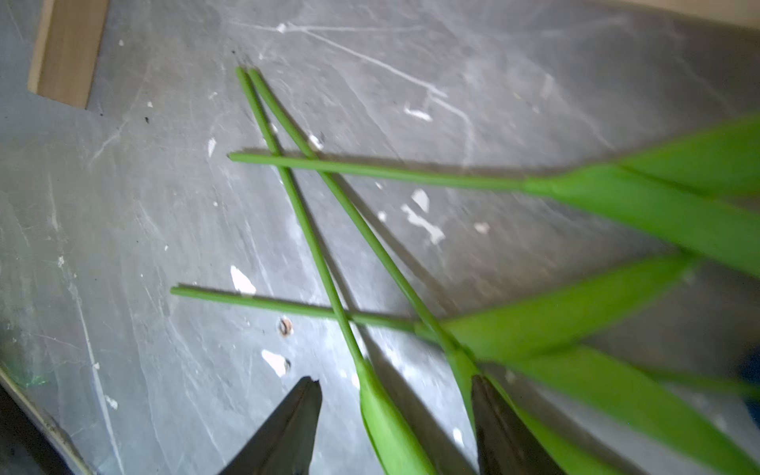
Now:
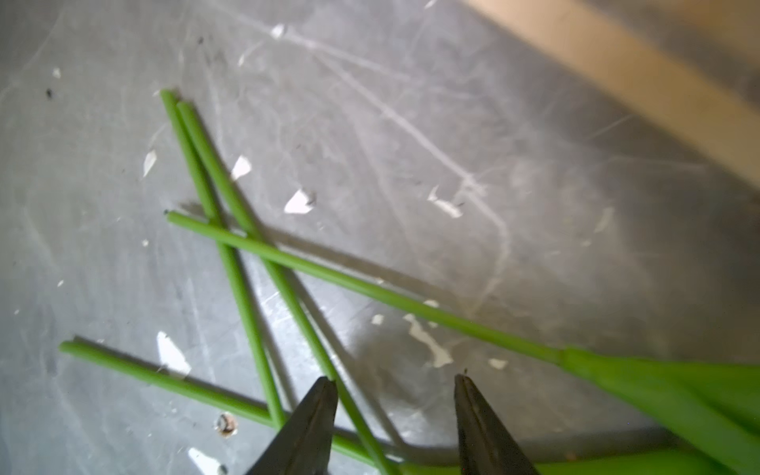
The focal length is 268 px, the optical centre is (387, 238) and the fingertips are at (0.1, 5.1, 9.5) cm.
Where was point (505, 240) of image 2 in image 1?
[469, 127]
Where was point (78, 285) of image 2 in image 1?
[177, 246]
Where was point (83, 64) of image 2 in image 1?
[165, 93]
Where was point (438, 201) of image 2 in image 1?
[412, 112]
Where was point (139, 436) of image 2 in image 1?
[227, 349]
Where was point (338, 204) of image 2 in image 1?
[340, 137]
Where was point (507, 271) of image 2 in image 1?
[475, 151]
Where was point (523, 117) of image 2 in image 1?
[465, 27]
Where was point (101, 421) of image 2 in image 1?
[201, 343]
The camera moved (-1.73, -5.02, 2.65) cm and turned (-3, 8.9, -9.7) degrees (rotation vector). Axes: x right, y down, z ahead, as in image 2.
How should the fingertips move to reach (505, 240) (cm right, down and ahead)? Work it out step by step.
Match in image 1: (469, 127)
Lens distortion: small, but non-square pixels can throw off triangulation
Depth by eye ~ 10.0 cm
Right of the camera = (x - centre x) * depth / focal length = (505 - 387) * 10.0 / 268 = 4.4 cm
Down from the camera = (y - centre y) * depth / focal length = (240 - 238) * 10.0 / 268 = 0.1 cm
Offset = (right, down, depth) - fingertips = (4.4, 0.1, 10.0) - (0.1, 5.1, 9.5) = (4.3, -5.0, 0.5) cm
Would the fingertips close on that exact spot? no
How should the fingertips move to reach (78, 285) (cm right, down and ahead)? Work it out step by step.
Match in image 1: (177, 246)
Lens distortion: small
Without the rotation = (177, 246) rotated by (3, -8.9, 9.7) degrees = (102, 187)
Parallax in y = 187 - 285 = -98 px
Pixels from centre = 187 - 238 = -51 px
Depth = (focal length * move down - pixels from centre * move ahead) / parallax = (268 * (-5.02) - (-51) * 2.65) / (-98) = (-1345.36 - (-135.15)) / (-98) = -1210.21 / (-98) = 12.3 cm
Right of the camera ~ -14.3 cm
Down from the camera ~ 2.0 cm
Offset = (right, down, depth) - fingertips = (-14.3, 2.0, 12.3) - (0.1, 5.1, 9.5) = (-14.4, -3.1, 2.8) cm
Would the fingertips close on that exact spot? no
